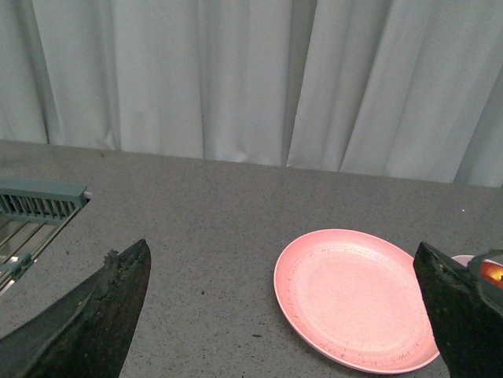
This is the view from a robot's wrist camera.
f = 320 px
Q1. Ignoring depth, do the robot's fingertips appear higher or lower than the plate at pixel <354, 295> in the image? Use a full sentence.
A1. The robot's fingertips are higher in the image.

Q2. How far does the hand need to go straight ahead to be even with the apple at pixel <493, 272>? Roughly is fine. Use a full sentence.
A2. Looking down the gripper's axis, the fingertips are behind the apple at pixel <493, 272> by 21cm.

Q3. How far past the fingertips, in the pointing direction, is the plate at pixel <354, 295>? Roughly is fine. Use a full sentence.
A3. To be level with the plate at pixel <354, 295>, the gripper must still advance 22cm.

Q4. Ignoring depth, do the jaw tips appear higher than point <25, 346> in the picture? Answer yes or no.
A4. Yes.

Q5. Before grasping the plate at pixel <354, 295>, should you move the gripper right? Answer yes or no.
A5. Yes.

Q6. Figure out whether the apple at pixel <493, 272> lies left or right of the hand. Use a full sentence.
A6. To grasp the apple at pixel <493, 272>, the jaws have to slide right.

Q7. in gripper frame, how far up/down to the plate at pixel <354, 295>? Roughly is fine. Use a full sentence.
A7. The gripper's vertical error to the plate at pixel <354, 295>, expressed in its own frame, is 27cm down.

